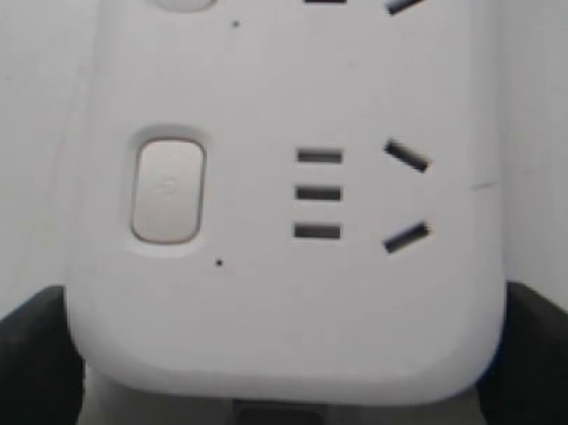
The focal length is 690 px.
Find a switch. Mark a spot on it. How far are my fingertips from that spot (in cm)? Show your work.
Where the fingertips would meet: pixel (286, 362), depth ≈ 12.0 cm
Switch: pixel (169, 164), depth ≈ 10.0 cm
Forward = object depth - fingertip depth = 10.0 - 12.0 = -2.0 cm
Right of the fingertips ≈ -1.7 cm
Down from the fingertips ≈ -3.4 cm
Distance = √(forward² + right² + down²) = √((-2.0)² + (-1.7)² + (-3.4)²) = 4.3 cm
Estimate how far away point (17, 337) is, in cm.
9.5
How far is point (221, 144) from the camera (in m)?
0.100
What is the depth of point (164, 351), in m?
0.093
